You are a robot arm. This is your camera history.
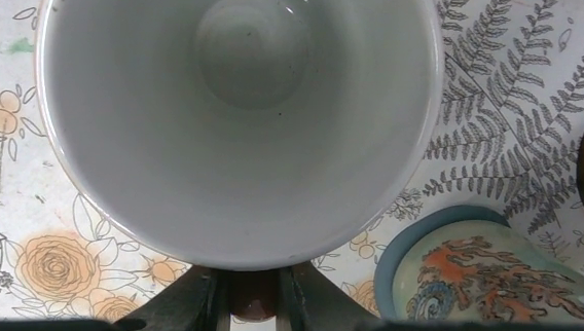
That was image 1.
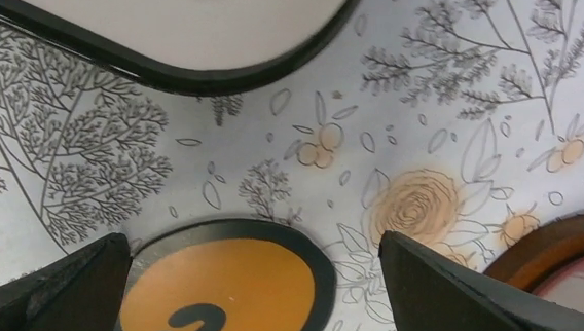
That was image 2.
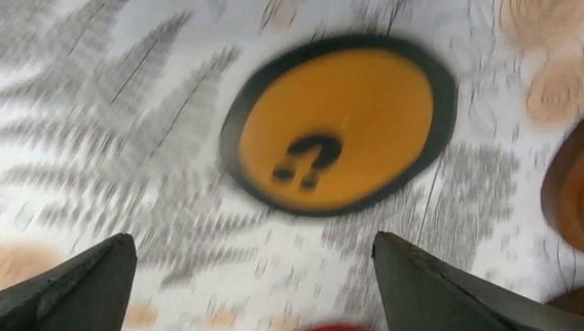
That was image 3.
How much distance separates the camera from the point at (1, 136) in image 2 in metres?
Approx. 0.122 m

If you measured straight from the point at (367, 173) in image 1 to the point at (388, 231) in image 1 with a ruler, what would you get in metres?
Approx. 0.128 m

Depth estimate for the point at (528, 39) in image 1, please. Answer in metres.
Approx. 0.204 m

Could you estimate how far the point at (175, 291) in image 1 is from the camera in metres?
Approx. 0.089 m

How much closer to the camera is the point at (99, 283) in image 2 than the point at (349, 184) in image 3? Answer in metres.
0.074 m

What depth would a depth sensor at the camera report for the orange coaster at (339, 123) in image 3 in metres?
Approx. 0.172 m

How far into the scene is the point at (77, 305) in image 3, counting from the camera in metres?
Approx. 0.097 m

